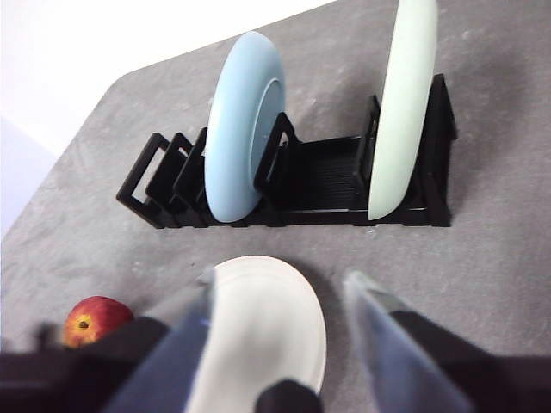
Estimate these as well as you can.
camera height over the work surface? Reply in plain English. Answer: It's 0.325m up.
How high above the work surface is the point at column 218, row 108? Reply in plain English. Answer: Its height is 0.174m.
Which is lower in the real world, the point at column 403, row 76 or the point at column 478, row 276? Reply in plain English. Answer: The point at column 478, row 276 is lower.
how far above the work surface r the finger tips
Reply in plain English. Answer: The drop is 0.217m.
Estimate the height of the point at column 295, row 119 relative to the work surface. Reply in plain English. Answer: Its height is 0.000m.
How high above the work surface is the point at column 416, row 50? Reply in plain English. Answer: Its height is 0.175m.
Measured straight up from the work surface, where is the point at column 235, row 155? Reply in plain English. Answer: Its height is 0.134m.
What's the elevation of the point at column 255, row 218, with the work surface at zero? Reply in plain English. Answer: Its height is 0.015m.
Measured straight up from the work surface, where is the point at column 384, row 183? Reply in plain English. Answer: It's 0.112m up.
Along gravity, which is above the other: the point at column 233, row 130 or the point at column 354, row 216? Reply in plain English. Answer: It's the point at column 233, row 130.
